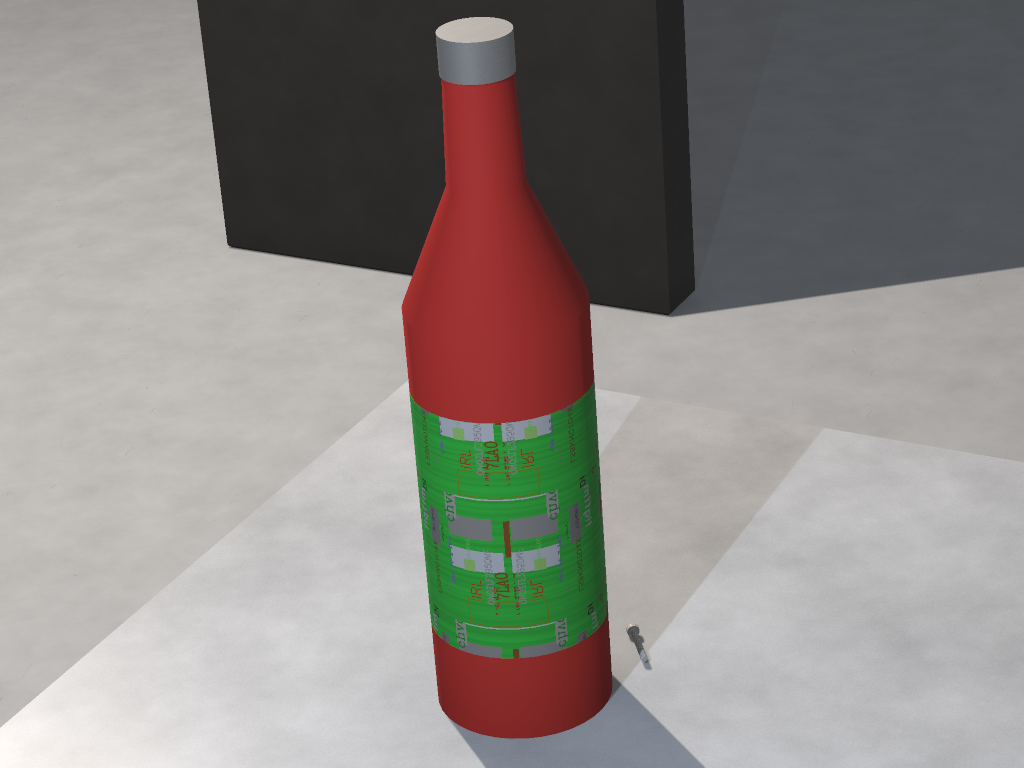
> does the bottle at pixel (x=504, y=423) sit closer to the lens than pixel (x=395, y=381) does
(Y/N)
Y
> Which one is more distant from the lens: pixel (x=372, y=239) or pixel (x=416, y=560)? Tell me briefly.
Farther: pixel (x=372, y=239)
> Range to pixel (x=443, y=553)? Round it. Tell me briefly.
About 1.1 metres.
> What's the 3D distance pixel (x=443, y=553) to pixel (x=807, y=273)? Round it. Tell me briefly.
Roughly 1.9 metres.
